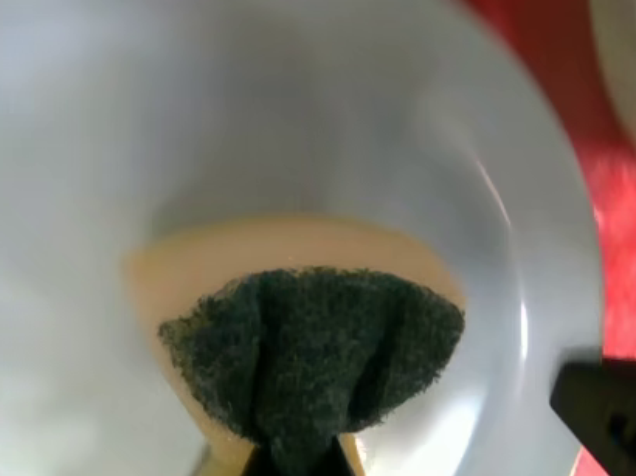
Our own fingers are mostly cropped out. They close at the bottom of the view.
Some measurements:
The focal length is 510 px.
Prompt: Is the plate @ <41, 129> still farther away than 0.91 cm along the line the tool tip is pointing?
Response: Yes.

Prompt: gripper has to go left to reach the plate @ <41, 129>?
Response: Yes.

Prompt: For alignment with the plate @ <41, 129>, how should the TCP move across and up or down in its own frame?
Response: 4.5 cm to the left / 5.7 cm up.

